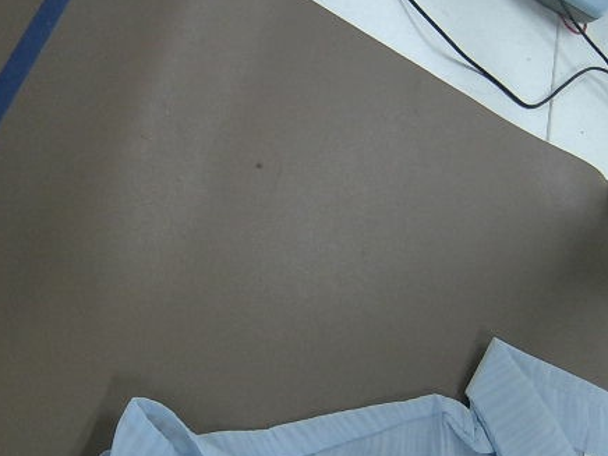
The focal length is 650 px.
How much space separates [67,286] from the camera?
0.258 meters

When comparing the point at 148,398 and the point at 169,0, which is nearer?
the point at 148,398

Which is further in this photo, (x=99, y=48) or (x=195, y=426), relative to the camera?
(x=99, y=48)

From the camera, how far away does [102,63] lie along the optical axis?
29.6 centimetres

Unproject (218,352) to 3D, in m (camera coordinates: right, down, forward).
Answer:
(-0.038, 0.054, 0.283)

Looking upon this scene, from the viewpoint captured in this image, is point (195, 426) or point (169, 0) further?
point (169, 0)

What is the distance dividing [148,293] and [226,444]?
71 mm

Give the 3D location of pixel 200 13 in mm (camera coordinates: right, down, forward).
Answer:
(-54, -111, 332)

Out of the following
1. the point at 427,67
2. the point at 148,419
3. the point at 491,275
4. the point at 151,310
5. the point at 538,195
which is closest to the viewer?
the point at 148,419

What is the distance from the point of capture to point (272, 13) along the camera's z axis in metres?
0.356

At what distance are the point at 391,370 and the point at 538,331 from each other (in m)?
0.109

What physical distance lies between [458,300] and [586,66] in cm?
42.6

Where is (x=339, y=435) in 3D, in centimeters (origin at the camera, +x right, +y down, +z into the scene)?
(1.6, 9.4, 29.8)

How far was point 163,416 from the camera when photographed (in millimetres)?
257

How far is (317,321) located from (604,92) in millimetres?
503

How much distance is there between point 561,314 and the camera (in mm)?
396

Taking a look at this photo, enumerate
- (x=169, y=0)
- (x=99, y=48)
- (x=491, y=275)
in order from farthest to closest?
(x=491, y=275), (x=169, y=0), (x=99, y=48)

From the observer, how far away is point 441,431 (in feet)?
1.068

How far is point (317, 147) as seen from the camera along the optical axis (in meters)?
0.344

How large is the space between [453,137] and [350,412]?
0.180 meters

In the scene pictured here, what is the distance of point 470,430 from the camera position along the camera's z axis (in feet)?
1.094

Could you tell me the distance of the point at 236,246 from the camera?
30.2 centimetres

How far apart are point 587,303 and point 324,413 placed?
20.1cm
